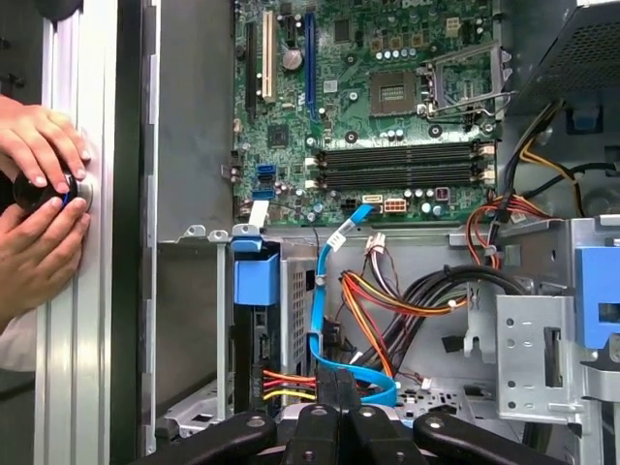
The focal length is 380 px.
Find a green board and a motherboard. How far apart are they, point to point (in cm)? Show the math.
Green board: at (358, 31), depth ≈ 35.2 cm
Motherboard: at (366, 104), depth ≈ 35.5 cm
Difference in the image plane ≈ 6.7 cm
Depth difference = 35.5 - 35.2 = 0.3 cm
Straight-line distance = √(difference in the image plane² + depth difference²) = √(6.7² + 0.3²) = 6.7 cm
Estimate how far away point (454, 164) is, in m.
0.330
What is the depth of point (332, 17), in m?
0.367
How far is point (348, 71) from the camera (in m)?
0.361
